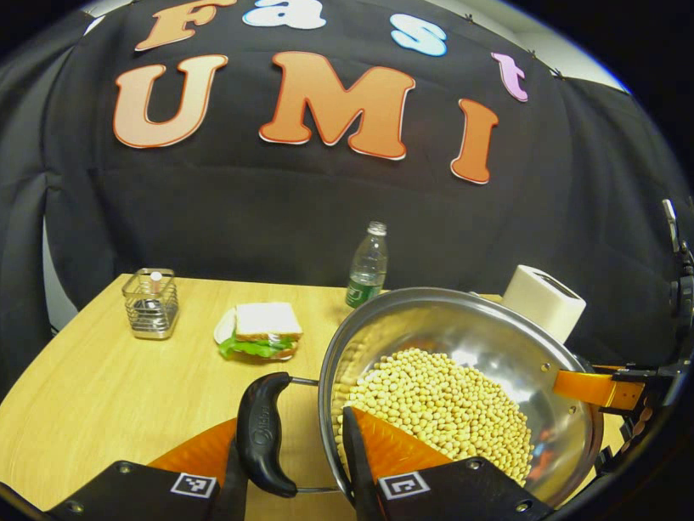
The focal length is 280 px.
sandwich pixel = [262, 330]
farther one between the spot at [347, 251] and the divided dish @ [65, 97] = Not in frame.
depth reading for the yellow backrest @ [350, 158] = Not visible.
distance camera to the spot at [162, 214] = 56.0 cm.
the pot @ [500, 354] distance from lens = 24.5 cm.
